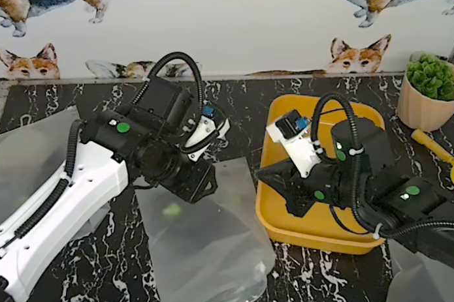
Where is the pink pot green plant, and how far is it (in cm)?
(433, 90), 105.7 cm
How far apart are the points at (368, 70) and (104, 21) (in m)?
0.69
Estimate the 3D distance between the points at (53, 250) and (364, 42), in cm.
97.8
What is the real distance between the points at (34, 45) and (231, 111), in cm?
51.0
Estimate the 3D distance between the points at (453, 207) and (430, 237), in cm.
4.9
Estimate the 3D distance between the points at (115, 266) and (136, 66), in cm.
53.2
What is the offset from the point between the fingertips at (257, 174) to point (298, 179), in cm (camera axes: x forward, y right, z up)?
-9.5, 4.8, 0.3
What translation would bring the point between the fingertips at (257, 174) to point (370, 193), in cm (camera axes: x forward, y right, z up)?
-18.3, 12.1, -0.4
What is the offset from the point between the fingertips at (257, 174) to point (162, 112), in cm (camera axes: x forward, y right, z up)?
-17.4, -14.1, 9.8
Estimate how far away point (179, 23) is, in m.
1.16
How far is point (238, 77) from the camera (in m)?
1.26
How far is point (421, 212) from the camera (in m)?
0.57
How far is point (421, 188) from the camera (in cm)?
60.1
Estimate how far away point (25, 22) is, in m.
1.14
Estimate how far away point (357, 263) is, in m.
0.93
